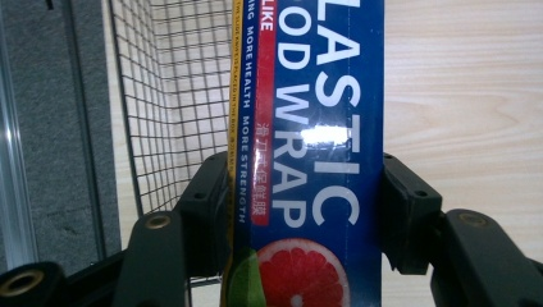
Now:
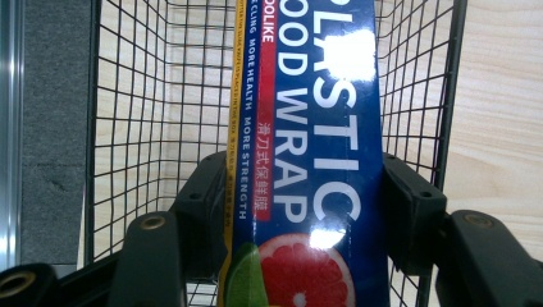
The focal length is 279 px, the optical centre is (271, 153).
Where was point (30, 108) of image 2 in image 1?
[31, 163]
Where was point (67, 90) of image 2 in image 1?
[63, 139]
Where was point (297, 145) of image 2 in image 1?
moved
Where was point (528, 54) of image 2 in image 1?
[426, 18]
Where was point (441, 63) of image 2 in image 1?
hidden
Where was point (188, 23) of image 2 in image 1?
[173, 47]
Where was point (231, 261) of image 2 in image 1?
on the gripper
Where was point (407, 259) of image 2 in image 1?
on the gripper
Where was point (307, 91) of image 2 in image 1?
moved
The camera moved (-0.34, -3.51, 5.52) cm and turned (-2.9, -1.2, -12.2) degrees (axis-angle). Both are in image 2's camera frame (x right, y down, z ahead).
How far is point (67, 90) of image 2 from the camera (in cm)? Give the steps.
In image 1: (63, 139)
Lens distortion: small
Without the rotation = (63, 139) rotated by (2.9, 1.2, 12.2) degrees = (79, 82)
Parallax in x = 79 - 67 = 12 px
Pixels from centre = 79 - 271 = -192 px
Depth = (focal length · move right - pixels from centre · move ahead) / parallax = (279 · (-0.34) - (-192) · 5.52) / 12 = (-94.86 - (-1059.84)) / 12 = 964.98 / 12 = 80.4 cm
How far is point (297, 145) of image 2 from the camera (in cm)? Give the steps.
In image 1: it moved, so can't triangulate
Depth by eye ≈ 8.2 cm
